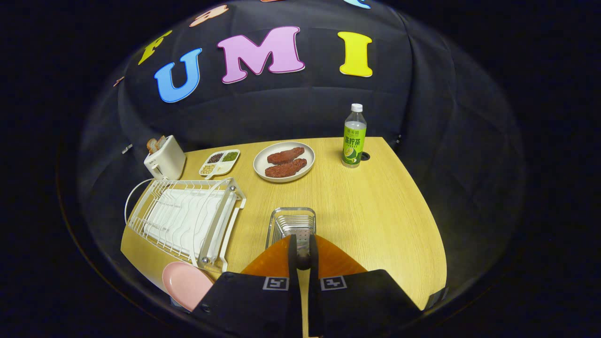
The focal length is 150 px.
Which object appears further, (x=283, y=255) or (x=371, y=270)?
(x=371, y=270)

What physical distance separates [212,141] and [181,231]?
22.01 inches

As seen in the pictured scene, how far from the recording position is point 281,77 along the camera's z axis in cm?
49.7

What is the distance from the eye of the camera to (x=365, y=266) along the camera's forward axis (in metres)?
0.23

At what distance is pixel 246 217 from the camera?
1.116 ft

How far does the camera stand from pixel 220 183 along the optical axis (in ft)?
1.05

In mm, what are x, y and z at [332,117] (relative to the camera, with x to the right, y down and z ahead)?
(127, -301, 645)

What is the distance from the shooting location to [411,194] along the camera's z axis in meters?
0.34

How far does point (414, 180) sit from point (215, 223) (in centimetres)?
95.8

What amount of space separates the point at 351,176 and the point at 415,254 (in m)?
0.30

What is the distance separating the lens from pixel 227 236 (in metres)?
0.29

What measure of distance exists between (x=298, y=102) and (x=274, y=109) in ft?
0.35

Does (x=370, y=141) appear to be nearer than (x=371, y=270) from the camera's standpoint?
No

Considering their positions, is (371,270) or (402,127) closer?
(371,270)

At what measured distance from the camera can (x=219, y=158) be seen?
532 millimetres

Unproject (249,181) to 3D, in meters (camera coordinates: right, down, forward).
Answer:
(-0.162, 0.024, 0.438)

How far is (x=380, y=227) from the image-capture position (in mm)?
294

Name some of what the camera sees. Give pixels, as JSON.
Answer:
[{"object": "silvery spoon", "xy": [304, 257]}, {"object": "basket", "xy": [291, 220]}, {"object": "pink plate", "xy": [185, 284]}]
